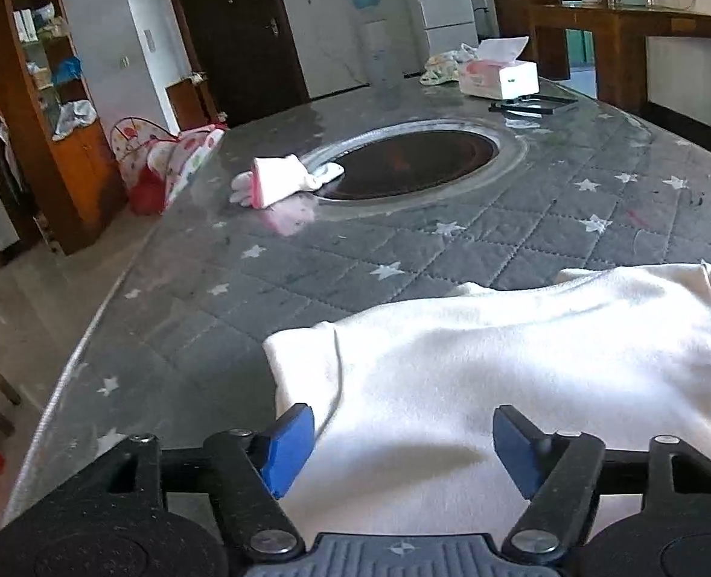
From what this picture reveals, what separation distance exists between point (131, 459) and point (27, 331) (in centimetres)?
282.9

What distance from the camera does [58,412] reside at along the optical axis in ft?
0.979

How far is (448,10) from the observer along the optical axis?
337.1 cm

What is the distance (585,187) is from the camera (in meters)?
0.361

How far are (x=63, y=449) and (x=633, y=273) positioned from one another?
39.4 cm

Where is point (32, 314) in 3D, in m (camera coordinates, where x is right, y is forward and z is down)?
(-2.096, 2.336, 0.141)

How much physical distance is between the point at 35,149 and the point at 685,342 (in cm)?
354.2

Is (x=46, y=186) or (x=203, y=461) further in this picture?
(x=46, y=186)

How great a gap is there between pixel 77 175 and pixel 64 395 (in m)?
3.263

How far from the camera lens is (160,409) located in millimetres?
270

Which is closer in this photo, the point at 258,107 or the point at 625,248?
the point at 625,248

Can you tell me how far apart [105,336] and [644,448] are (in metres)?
0.420

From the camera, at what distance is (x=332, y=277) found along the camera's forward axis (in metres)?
0.343

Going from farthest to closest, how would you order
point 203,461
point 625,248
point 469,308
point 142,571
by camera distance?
1. point 625,248
2. point 469,308
3. point 203,461
4. point 142,571

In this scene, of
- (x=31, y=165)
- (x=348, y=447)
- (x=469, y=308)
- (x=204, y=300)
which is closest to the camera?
(x=348, y=447)

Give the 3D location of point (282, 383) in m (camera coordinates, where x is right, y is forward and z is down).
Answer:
(-0.035, 0.209, 0.045)

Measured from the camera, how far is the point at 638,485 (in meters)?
0.074

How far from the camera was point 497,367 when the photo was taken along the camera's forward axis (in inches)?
7.46

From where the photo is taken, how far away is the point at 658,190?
1.080 feet

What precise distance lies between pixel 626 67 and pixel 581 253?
1.661m

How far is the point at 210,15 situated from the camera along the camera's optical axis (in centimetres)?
367.9

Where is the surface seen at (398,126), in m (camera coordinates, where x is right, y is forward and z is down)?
(0.062, 0.658, -0.249)

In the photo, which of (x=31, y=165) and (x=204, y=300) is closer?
(x=204, y=300)
